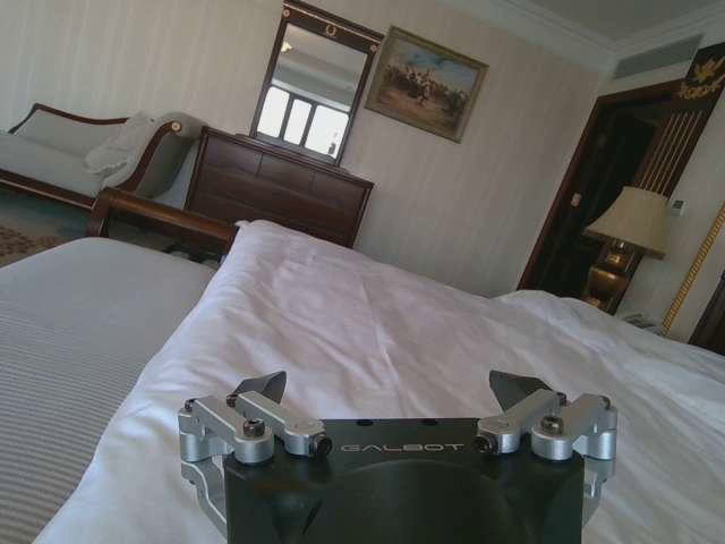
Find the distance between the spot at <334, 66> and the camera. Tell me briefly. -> Estimated at 3.2 m.
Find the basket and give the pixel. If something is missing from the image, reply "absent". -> absent
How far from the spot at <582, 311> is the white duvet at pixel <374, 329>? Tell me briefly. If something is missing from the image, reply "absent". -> My estimate is 1.2 m.
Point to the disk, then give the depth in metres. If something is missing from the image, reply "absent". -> absent
